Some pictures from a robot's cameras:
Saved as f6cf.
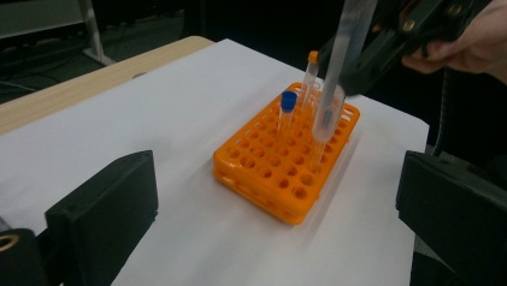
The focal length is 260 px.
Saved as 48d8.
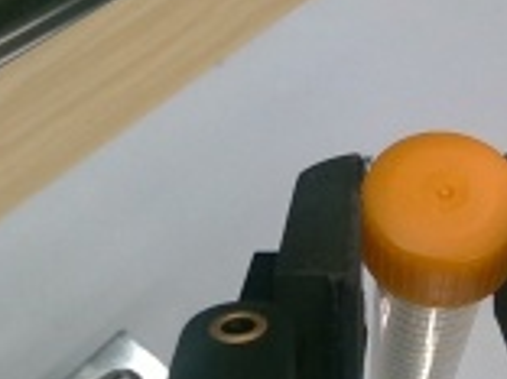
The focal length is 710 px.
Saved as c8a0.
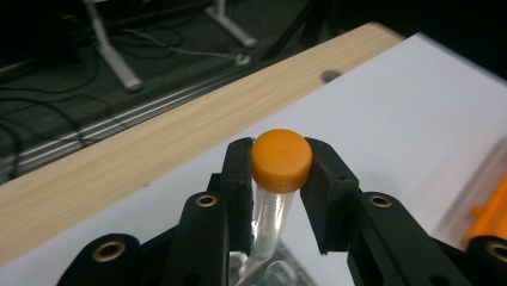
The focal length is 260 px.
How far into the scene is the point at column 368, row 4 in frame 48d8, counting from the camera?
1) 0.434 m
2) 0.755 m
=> 1) 0.434 m
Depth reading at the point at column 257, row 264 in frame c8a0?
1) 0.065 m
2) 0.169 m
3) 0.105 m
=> 2) 0.169 m
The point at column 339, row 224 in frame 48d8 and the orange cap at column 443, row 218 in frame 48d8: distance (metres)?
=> 0.013 m.
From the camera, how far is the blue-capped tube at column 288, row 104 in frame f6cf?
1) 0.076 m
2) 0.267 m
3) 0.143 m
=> 2) 0.267 m
